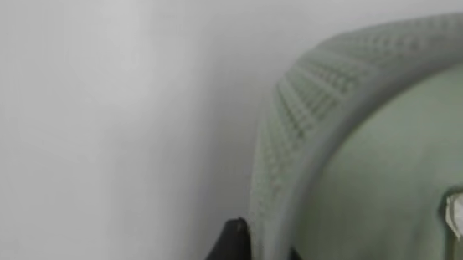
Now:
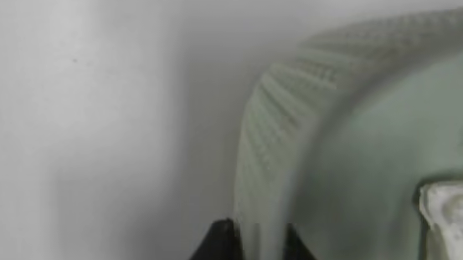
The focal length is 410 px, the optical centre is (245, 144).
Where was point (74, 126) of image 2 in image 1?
out of view
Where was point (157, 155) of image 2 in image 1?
out of view
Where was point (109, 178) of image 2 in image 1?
out of view
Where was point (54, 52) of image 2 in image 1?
out of view
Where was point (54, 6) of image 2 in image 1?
out of view
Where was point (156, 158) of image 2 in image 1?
out of view
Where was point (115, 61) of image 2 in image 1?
out of view
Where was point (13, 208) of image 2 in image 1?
out of view
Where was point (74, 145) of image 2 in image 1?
out of view
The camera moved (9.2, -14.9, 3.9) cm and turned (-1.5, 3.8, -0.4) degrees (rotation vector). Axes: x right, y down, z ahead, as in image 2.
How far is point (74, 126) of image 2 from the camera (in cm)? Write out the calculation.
In image 1: out of view, so can't triangulate
Depth by eye ≈ 15.7 cm
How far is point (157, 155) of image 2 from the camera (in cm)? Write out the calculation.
In image 1: out of view, so can't triangulate
Depth by eye ≈ 16.4 cm
